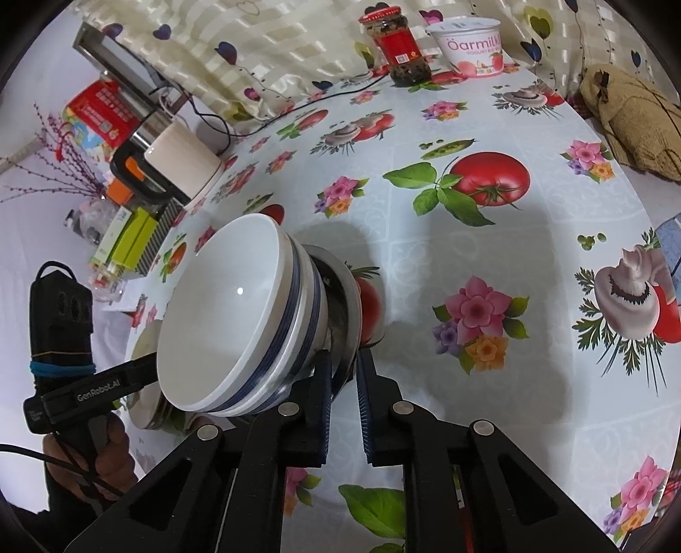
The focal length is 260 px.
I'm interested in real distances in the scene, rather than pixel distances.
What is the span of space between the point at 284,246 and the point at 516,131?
0.792ft

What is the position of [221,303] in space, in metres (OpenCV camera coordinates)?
(-0.078, 0.009, 0.160)

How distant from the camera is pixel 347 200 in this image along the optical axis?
0.778 feet

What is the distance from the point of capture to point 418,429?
6.6cm

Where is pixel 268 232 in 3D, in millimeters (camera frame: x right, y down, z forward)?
(-37, -30, 132)

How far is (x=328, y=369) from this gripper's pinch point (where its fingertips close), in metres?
0.03

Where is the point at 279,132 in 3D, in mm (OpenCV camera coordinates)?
(-120, -312, 445)

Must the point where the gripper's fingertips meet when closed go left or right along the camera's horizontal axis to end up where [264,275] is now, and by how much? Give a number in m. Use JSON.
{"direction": "left", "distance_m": 0.046}

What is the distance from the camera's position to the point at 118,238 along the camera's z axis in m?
0.47

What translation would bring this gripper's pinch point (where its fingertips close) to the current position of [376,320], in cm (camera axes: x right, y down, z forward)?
(2.3, -1.6, 4.0)

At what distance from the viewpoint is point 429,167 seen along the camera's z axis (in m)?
0.20

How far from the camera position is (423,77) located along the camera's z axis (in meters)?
0.28

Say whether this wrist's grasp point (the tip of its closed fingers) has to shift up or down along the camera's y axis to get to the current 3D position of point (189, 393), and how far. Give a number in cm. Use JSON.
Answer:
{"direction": "down", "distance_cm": 1.8}

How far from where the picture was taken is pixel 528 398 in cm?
10.2

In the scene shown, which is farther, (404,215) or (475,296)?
(404,215)

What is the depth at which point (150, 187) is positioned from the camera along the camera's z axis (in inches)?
16.59

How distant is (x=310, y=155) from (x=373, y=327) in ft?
0.86

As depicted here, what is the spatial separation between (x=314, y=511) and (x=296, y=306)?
0.467 ft

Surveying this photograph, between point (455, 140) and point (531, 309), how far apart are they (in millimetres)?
176

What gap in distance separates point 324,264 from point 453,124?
0.698ft

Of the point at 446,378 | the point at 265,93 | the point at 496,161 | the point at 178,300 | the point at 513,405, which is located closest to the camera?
the point at 513,405

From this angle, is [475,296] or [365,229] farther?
[365,229]

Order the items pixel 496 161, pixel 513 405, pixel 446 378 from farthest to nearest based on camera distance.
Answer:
pixel 496 161, pixel 446 378, pixel 513 405

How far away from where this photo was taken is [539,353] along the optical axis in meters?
0.11

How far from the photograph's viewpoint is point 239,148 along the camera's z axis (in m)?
0.54

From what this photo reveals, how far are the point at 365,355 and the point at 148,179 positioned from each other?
1.931 ft

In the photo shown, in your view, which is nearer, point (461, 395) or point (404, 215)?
point (461, 395)
